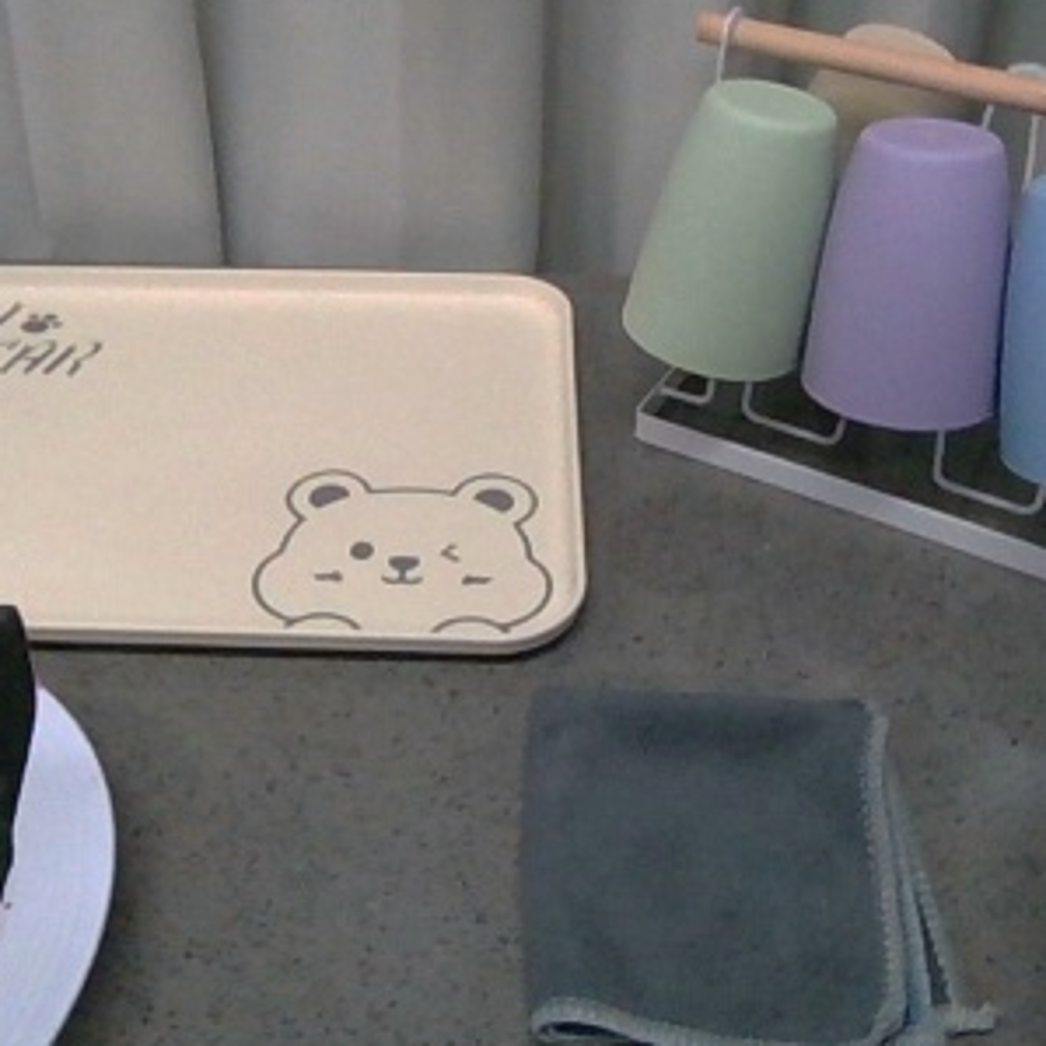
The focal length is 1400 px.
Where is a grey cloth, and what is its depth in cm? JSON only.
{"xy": [729, 907], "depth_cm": 41.6}
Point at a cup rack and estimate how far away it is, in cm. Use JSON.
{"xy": [939, 488], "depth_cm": 59.9}
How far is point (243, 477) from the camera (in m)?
0.618
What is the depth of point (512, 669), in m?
0.516
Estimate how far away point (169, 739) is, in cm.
48.4
